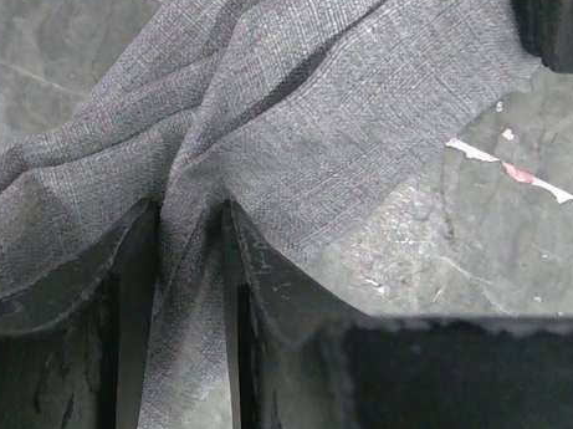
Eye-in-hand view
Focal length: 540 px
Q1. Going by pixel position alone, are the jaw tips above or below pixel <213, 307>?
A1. Above.

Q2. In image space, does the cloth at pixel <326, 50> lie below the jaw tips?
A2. No.

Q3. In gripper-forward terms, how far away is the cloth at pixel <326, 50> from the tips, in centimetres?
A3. 1.8 centimetres.

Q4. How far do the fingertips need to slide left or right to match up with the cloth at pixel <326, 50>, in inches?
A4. 1.3 inches right.

